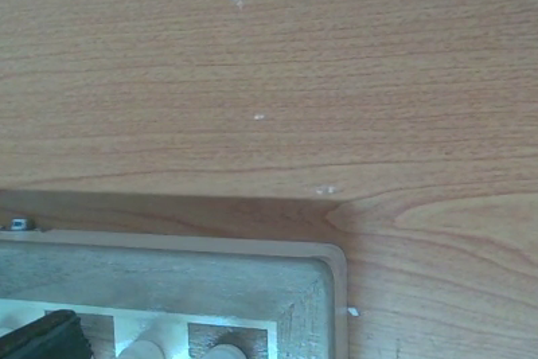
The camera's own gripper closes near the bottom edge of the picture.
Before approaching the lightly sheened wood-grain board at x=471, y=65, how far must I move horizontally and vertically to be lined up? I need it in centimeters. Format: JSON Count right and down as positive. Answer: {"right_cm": 4.3, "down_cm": -2.3}
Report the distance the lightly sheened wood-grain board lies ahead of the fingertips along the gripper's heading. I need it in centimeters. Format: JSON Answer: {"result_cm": 11.1}
